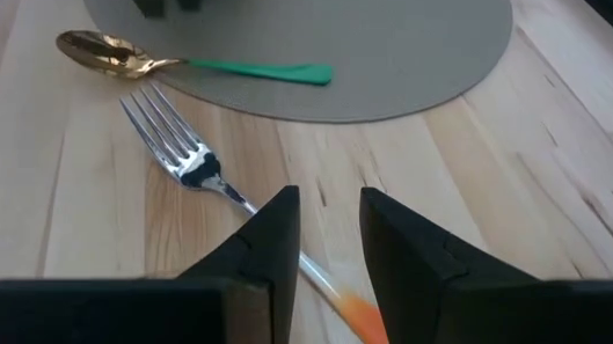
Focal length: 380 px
Prompt: Would the fork at pixel (184, 153) have a bigger row number than the spoon at pixel (184, 60) in an image array where row 0 is the top?
a: yes
b: no
Response: a

Prompt: Splitting the image down the middle and listing items per half, on which half's list, right or left, does the spoon at pixel (184, 60) appear?
a: left
b: right
Response: a

Prompt: If the gripper swept sideways toward the fork at pixel (184, 153), which of its sides, left or right, would the gripper reach first, as seen from the camera?
a: right
b: left
Response: a

